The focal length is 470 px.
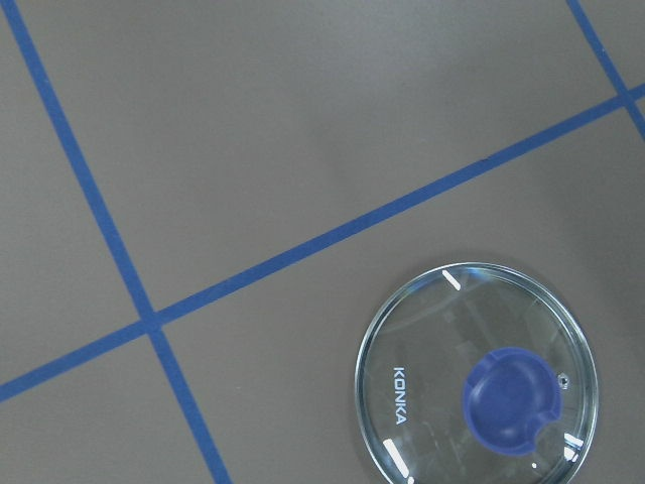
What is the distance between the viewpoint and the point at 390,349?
12.95 inches

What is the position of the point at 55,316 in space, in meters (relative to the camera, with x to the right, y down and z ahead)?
(-0.177, 0.048, 0.311)

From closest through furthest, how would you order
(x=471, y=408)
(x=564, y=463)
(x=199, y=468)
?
(x=471, y=408) → (x=199, y=468) → (x=564, y=463)

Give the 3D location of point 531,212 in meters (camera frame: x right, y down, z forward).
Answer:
(0.158, -0.024, 0.353)

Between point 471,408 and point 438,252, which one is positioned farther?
point 438,252

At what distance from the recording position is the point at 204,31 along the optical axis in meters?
0.35

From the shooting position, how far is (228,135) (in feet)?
1.11

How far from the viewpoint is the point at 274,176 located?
13.30 inches

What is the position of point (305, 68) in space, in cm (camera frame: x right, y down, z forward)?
(-1.2, -13.2, 35.1)

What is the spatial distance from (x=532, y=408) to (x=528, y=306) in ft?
0.28

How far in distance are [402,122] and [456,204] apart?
0.07 m

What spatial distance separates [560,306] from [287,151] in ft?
0.75

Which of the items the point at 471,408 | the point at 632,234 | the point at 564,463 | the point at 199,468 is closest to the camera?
the point at 471,408

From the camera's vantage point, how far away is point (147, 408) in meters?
0.31

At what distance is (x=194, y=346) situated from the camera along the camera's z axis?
31.7 cm

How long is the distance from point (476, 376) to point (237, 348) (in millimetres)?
156

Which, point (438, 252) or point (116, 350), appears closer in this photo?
point (116, 350)

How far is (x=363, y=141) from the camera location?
34.8 cm

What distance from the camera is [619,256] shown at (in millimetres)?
355

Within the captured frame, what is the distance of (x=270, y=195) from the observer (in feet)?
1.10

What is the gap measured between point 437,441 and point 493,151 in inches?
8.48

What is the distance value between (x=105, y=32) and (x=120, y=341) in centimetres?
22.2

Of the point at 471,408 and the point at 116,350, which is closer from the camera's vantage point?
the point at 471,408
